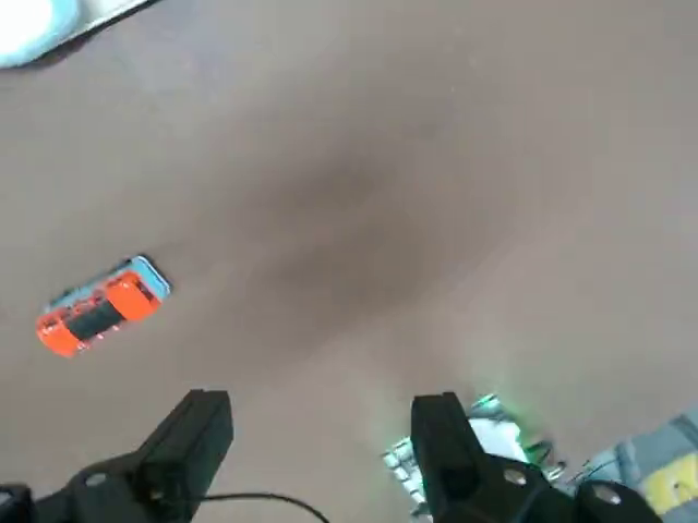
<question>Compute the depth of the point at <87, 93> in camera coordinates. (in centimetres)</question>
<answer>approx. 36.5 cm</answer>
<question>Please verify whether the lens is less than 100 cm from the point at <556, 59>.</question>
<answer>yes</answer>
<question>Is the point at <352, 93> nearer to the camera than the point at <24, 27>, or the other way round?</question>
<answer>the point at <24, 27></answer>
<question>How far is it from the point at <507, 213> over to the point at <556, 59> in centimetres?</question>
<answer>approx. 16.8 cm</answer>
